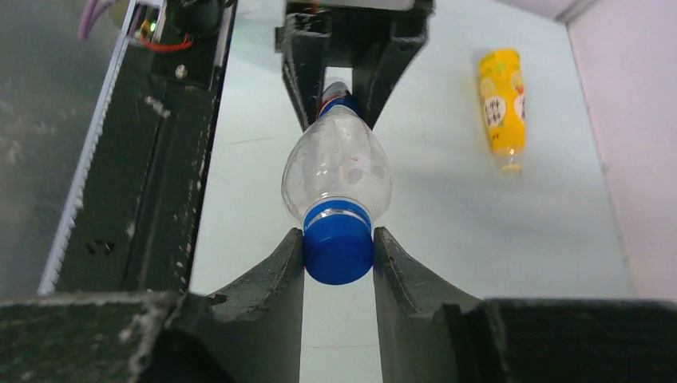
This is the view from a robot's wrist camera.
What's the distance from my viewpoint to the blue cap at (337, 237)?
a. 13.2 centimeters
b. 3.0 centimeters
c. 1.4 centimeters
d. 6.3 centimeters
a

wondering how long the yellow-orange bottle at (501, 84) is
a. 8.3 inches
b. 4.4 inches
a

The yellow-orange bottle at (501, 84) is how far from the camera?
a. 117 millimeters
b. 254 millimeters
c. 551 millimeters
c

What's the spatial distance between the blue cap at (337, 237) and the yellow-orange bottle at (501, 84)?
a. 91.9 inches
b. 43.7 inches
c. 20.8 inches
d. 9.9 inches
c

